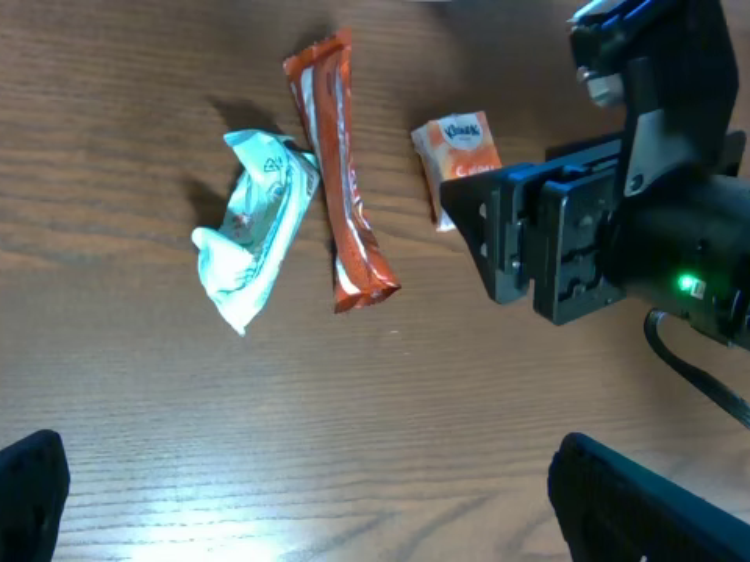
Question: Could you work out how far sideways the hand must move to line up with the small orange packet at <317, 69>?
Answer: Right: 8mm.

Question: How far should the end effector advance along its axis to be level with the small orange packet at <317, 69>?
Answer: 272mm.

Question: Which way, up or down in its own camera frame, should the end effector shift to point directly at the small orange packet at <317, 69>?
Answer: Up.

